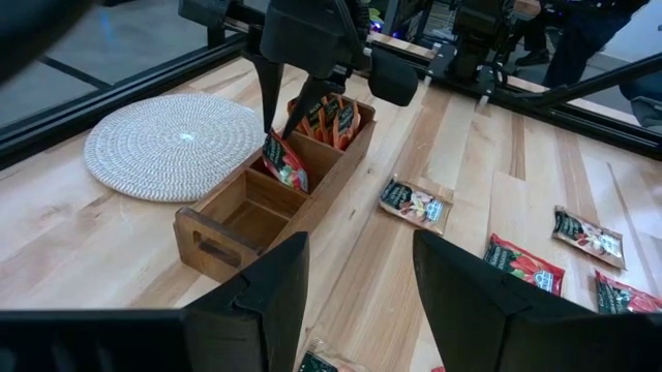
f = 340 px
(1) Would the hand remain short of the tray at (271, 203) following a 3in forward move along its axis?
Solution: yes
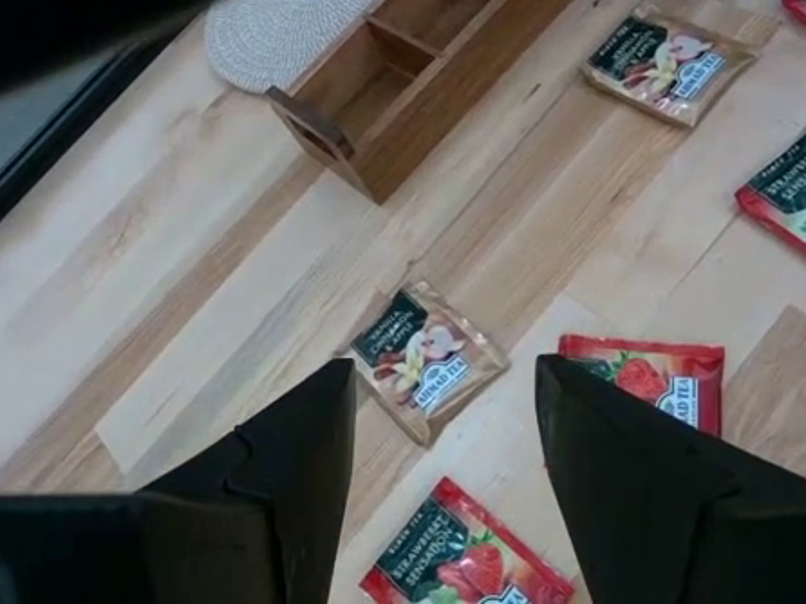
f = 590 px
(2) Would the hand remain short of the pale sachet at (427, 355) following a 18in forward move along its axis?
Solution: no
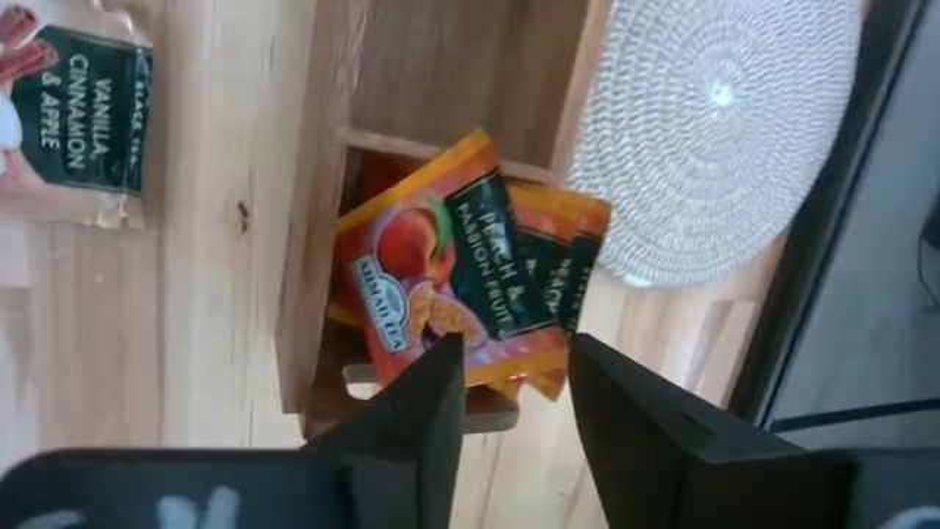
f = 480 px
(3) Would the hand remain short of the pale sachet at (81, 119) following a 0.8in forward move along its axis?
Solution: yes
